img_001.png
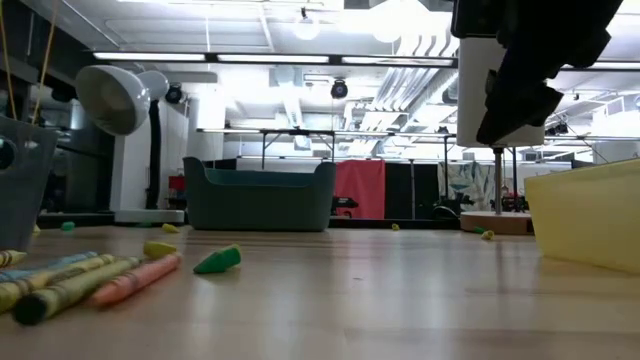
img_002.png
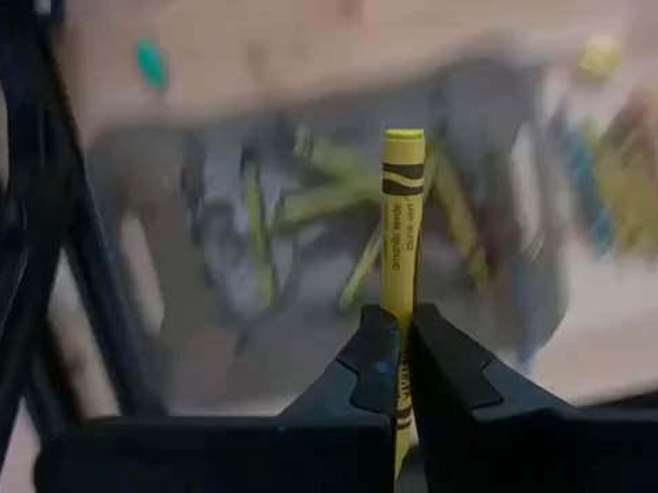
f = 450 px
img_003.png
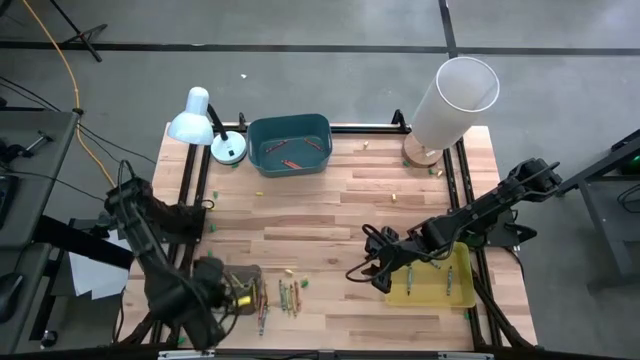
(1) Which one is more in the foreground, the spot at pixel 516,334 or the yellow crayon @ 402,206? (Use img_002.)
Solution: The yellow crayon @ 402,206.
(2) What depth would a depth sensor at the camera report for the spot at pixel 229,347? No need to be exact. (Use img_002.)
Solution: 29 cm.
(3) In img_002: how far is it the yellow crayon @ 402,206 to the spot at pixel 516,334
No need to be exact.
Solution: 23 cm.
